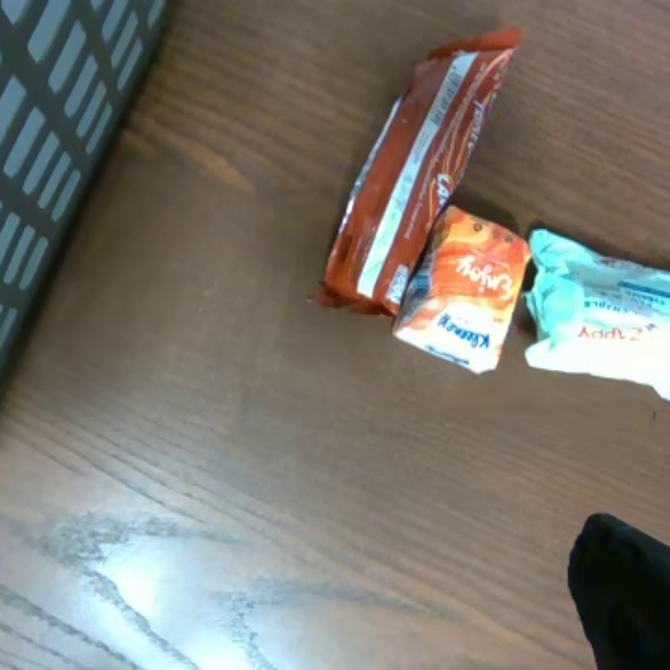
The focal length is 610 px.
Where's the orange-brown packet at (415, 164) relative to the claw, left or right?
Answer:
Right
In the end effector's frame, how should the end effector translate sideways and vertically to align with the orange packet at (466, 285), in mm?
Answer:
95 mm to the right; 39 mm down
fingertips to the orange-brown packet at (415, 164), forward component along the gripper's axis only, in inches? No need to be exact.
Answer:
10 in
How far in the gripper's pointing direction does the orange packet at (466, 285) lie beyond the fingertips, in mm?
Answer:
215 mm
